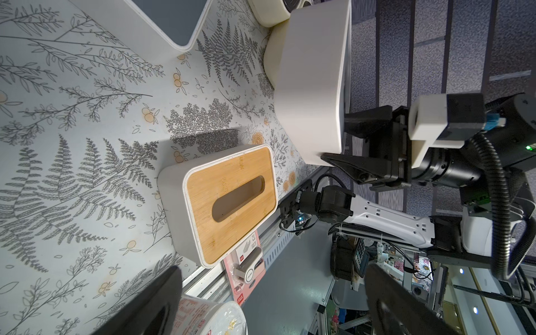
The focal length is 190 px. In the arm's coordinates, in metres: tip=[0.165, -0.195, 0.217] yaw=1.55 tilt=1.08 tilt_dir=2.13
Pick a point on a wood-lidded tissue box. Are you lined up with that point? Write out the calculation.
Wood-lidded tissue box: at (218, 191)
Where the gripper would land if lowered straight down: (116, 221)
Offset right in the image ≈ 0.088 m
Offset up in the image ≈ 0.027 m
Image right, in the arm's axes = (cos(yaw), sin(yaw)) = (cos(1.55), sin(1.55)) = (0.021, 1.000)
Image up, in the arm's axes = (-sin(yaw), cos(yaw)) = (-1.000, 0.021)
Move = offset right × image right + offset up × image up = 0.088 × (0.021, 1.000) + 0.027 × (-1.000, 0.021) = (-0.025, 0.089) m
New position = tip + move = (0.165, -0.195) + (-0.025, 0.089) = (0.140, -0.106) m
Distance to move = √((-0.025)² + 0.089²) = 0.092 m
Lined up (within 0.02 m)? 0.092 ≥ 0.02, so no
